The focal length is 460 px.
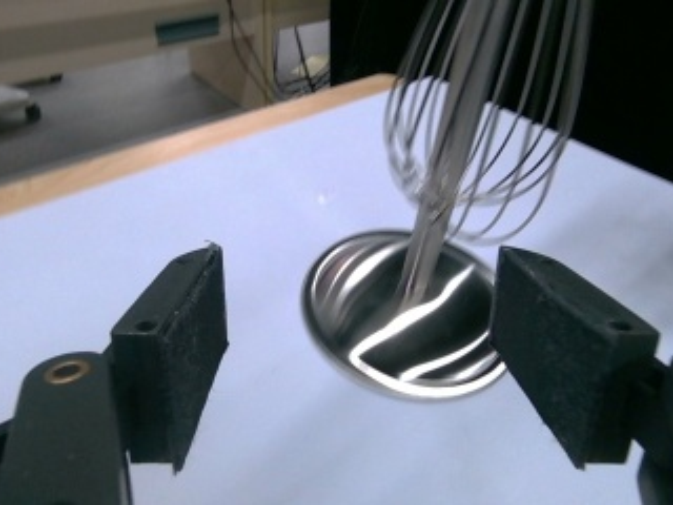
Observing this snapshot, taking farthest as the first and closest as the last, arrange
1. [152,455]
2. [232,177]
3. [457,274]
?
[232,177]
[457,274]
[152,455]

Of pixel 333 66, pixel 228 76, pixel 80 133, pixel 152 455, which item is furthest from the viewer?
pixel 228 76

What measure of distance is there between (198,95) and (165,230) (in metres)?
1.87

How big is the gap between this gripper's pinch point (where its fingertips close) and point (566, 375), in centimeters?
5.2

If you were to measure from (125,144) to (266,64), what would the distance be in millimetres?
612

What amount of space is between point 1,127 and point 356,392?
2.05 metres

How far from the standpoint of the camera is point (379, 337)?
0.29 metres

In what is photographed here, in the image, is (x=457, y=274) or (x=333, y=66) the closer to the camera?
(x=457, y=274)

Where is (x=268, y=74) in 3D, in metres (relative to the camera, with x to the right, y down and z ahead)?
(-0.265, -0.684, 1.742)

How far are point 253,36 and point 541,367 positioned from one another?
1.76 m

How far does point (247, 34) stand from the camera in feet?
5.25

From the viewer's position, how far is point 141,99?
1.97 metres

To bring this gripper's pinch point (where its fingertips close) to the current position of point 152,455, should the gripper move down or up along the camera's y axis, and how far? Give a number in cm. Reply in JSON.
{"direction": "down", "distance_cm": 2.5}

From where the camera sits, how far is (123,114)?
6.068 ft

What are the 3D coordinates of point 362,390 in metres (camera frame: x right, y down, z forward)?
(0.015, 0.081, 0.269)

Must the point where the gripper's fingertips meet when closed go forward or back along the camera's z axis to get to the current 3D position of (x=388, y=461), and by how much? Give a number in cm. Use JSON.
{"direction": "forward", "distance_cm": 12.5}

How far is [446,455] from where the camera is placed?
0.24 metres

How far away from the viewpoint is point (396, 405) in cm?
26.4

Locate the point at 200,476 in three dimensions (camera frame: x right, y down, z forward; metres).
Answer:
(-0.068, 0.112, 0.224)

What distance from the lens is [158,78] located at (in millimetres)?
2150

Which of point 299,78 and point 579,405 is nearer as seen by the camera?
point 579,405

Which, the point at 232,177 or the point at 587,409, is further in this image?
the point at 232,177

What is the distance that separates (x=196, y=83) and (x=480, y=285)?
212.9 centimetres

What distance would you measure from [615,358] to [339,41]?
62.45 inches

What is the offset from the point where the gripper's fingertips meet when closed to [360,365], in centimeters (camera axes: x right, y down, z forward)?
(1.1, 6.0, 16.4)

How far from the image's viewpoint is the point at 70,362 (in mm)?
66

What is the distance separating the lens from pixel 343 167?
0.45 metres
